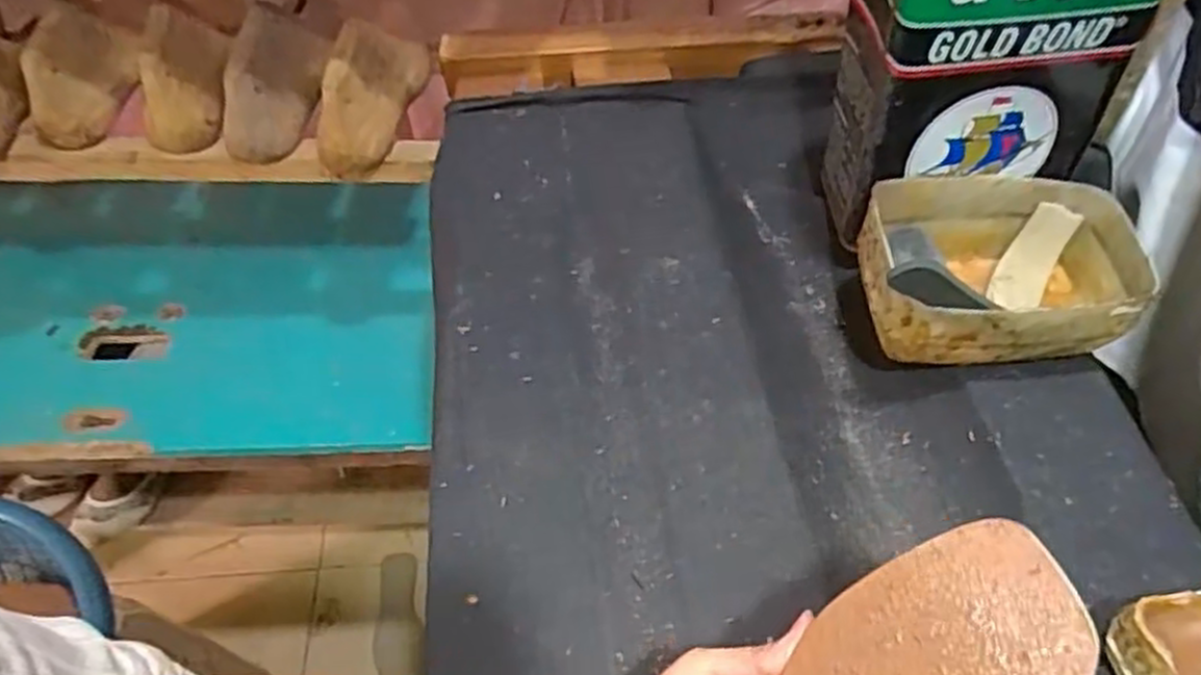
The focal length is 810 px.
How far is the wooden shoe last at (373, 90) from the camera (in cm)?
72.7
